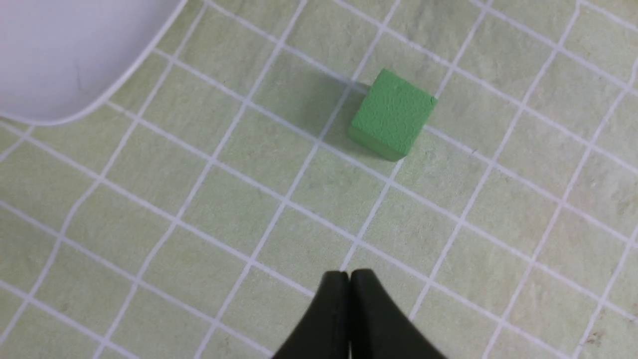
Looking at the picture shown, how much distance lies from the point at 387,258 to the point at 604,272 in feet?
0.428

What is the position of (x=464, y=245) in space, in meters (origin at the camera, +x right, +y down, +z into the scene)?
(0.081, 0.034, 0.268)

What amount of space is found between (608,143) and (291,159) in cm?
19.3

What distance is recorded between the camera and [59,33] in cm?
26.3

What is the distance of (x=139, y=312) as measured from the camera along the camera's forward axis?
10.10 inches

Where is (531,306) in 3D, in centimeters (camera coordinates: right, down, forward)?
(11.9, 7.0, 26.7)

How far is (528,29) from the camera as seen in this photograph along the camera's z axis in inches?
10.92

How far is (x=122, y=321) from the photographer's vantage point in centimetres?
25.6

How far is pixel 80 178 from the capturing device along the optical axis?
26.1 centimetres

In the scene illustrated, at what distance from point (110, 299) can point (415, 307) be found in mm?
174

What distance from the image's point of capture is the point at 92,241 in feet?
0.847

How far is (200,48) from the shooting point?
26.9 centimetres

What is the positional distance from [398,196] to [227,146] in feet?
0.346

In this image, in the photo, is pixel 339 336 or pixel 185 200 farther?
pixel 185 200

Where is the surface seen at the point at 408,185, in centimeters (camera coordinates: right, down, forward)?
(4.8, -0.1, 26.9)

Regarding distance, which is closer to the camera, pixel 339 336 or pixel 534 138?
pixel 339 336

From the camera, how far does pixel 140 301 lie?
0.257 m

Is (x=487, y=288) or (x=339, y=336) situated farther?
(x=487, y=288)

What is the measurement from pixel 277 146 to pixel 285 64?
50 mm

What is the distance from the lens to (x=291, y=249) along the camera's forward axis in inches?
10.38

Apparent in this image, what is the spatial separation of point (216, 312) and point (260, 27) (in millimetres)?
169
